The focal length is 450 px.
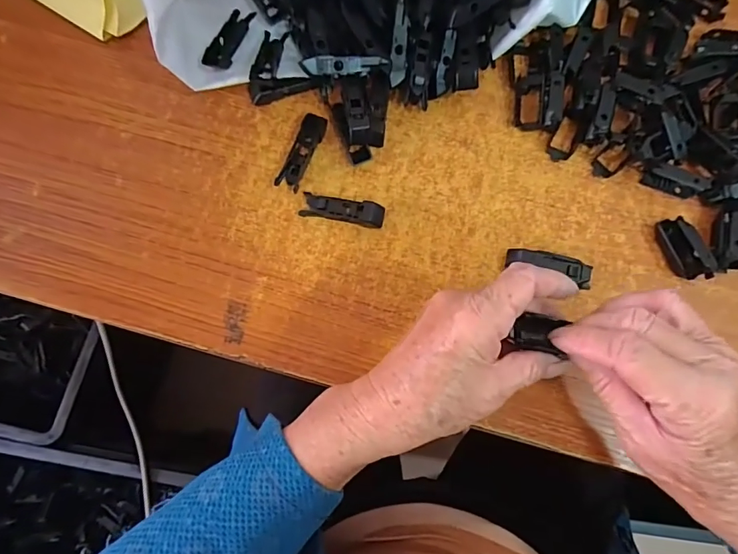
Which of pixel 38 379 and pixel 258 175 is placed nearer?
pixel 258 175

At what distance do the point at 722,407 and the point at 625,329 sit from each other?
0.051 metres

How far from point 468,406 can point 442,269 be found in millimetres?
145

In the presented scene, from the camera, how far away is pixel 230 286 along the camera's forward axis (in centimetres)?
35.6

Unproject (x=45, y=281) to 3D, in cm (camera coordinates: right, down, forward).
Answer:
(-25.5, 0.3, 35.0)

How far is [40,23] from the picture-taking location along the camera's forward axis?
0.391 meters

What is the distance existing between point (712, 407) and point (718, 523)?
0.069 meters

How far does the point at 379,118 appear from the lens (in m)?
0.370

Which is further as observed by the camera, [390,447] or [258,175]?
[258,175]

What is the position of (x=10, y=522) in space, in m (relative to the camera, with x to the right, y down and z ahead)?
(-0.539, 0.369, 0.669)

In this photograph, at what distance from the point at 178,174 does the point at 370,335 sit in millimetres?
208

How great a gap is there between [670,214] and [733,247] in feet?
0.165

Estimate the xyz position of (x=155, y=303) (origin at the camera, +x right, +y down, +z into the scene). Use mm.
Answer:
(-169, 21, 352)

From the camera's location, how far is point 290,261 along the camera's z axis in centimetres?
36.1

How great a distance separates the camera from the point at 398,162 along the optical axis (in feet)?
1.239

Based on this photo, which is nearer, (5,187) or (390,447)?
(390,447)

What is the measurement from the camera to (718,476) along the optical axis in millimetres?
210

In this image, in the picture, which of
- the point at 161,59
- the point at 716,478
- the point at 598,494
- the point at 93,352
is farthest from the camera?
the point at 93,352

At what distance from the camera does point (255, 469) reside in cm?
24.3

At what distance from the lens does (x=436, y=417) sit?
23.5cm

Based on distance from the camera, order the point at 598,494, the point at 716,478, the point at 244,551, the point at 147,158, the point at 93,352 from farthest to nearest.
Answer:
1. the point at 93,352
2. the point at 598,494
3. the point at 147,158
4. the point at 244,551
5. the point at 716,478

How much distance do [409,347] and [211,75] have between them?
0.284 meters

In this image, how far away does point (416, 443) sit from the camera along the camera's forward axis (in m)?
0.238
